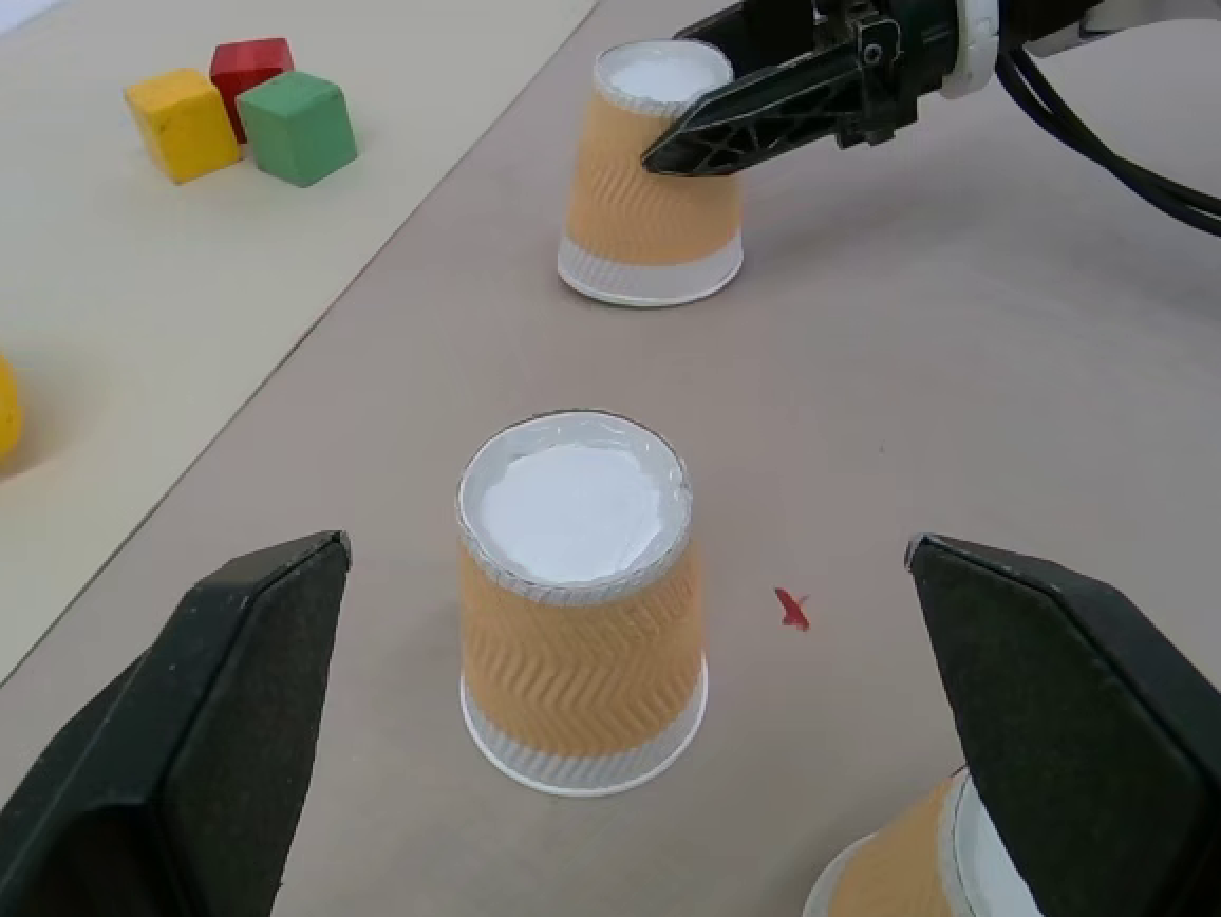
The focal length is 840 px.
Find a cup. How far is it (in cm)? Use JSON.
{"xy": [649, 241], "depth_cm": 33.7}
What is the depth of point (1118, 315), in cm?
34.2
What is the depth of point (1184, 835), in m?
0.060
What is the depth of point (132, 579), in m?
0.281
